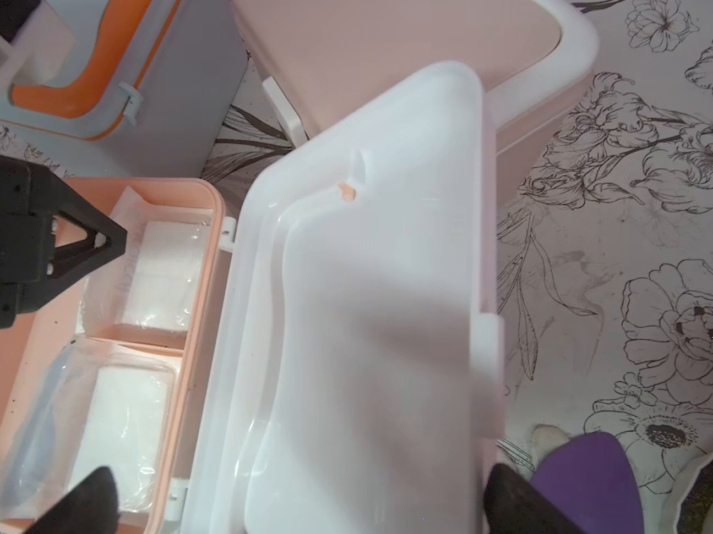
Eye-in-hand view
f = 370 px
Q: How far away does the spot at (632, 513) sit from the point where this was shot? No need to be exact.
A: 28 centimeters
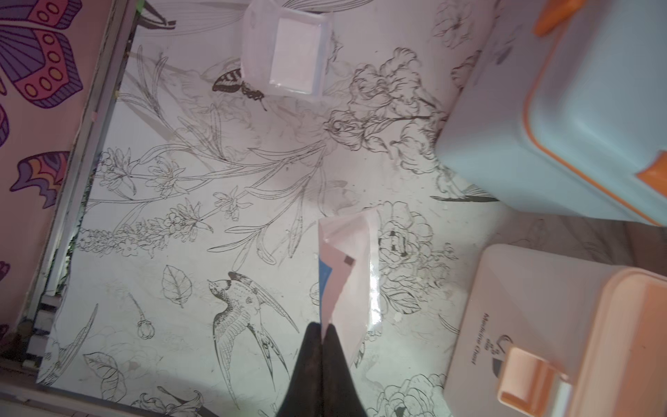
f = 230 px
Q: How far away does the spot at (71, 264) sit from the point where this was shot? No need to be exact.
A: 27 centimeters
